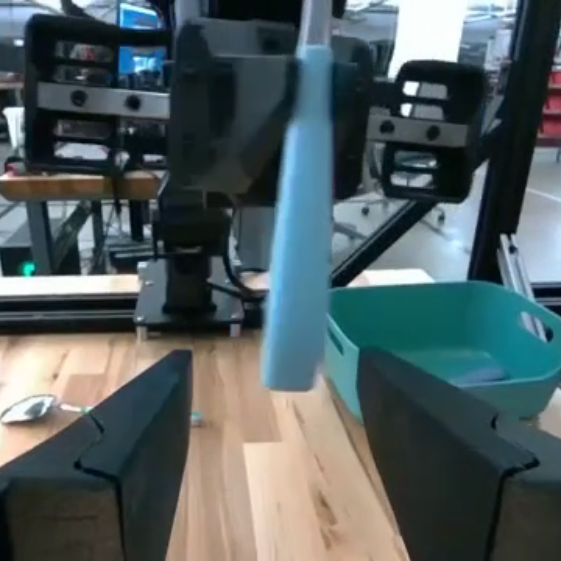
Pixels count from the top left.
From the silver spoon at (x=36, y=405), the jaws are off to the right as seen in the photo.
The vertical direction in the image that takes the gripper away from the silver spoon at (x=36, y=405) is up.
